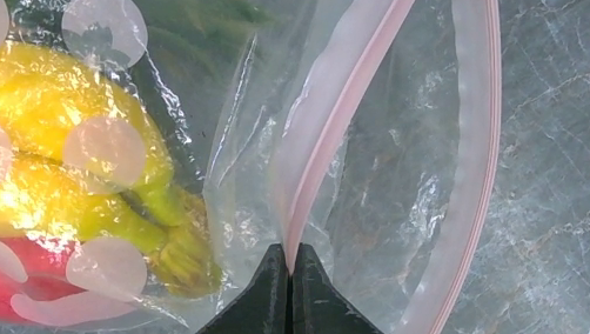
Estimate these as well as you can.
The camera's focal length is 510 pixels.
Please report the distance between the lens and the spot at pixel (406,93). Answer in cm. Answer: 25.7
What's the as-the-crow-flies distance from the spot at pixel (179,114) to the spot at pixel (406,93) (cm)? Answer: 11.4
What depth would a depth sensor at the camera report for the spot at pixel (228,109) (cm)? Answer: 25.7
If I'm looking through this camera, how far away is the spot at pixel (93,286) (cm)? Answer: 17.9
